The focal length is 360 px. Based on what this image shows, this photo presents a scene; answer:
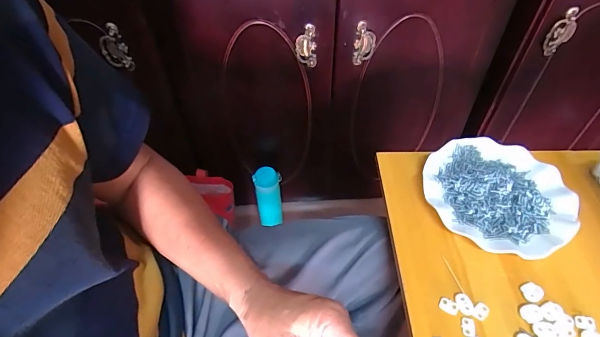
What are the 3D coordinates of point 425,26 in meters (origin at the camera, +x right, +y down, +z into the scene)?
(0.238, -0.270, 0.679)

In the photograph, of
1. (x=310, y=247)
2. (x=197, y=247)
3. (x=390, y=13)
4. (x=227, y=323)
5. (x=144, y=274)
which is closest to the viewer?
(x=197, y=247)

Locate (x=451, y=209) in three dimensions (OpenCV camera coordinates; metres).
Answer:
(0.193, 0.052, 0.456)

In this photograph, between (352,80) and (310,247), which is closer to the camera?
(310,247)

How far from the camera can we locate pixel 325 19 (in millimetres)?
657

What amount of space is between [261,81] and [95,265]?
1.752 feet

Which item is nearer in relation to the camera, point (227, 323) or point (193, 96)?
point (227, 323)

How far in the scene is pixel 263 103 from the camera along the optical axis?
78.9cm

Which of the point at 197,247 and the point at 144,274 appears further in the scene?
the point at 144,274

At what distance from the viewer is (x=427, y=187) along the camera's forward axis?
1.567 ft

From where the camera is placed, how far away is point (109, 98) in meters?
0.339

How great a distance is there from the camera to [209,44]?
0.681 metres

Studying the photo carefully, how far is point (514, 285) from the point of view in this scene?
40.4cm

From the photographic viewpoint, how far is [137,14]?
600mm

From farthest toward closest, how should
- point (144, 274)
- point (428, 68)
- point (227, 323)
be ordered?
point (428, 68), point (227, 323), point (144, 274)

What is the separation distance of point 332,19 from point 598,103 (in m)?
0.644

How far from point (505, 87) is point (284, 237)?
59.5 centimetres

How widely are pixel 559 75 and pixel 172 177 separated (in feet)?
2.646

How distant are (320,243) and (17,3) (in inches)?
16.10

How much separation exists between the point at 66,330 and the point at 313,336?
193 millimetres

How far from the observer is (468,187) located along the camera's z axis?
47.1cm

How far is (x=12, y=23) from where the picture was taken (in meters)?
0.222

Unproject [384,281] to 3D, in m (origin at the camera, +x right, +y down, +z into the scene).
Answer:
(0.120, 0.160, 0.506)
